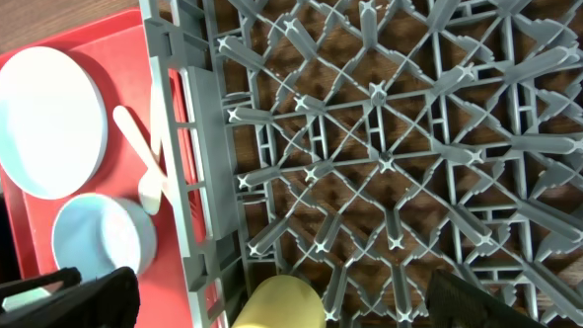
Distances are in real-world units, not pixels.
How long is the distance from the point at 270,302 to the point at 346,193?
0.123 metres

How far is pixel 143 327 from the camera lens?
392 mm

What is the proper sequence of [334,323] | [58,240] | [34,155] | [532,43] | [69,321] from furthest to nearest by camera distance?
[34,155]
[58,240]
[334,323]
[532,43]
[69,321]

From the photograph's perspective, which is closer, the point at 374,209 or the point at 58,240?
the point at 374,209

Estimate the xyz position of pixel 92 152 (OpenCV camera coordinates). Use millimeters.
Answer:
(-244, -14, 383)

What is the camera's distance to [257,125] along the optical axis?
12.46 inches

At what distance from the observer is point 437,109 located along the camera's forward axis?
27.9 cm

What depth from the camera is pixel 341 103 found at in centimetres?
30.0

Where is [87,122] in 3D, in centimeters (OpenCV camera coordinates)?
(-25.0, -5.2, 38.3)

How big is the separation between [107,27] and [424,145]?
362mm

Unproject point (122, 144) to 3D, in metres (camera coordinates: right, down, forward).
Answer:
(-0.201, -0.023, 0.375)

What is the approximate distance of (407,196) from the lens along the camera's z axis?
29.0 centimetres

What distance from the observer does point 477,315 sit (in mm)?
72

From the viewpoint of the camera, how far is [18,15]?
15.91 inches

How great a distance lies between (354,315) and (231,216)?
15.5 centimetres

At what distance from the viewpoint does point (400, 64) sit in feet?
0.941

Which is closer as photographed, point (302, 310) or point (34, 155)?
point (302, 310)

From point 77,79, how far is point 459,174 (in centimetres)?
42.9

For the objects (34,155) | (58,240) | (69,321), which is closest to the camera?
(69,321)

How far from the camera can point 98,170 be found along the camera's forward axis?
0.388 metres

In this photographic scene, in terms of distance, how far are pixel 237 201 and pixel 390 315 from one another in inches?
7.26

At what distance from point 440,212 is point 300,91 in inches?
6.75

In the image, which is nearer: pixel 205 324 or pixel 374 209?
pixel 205 324
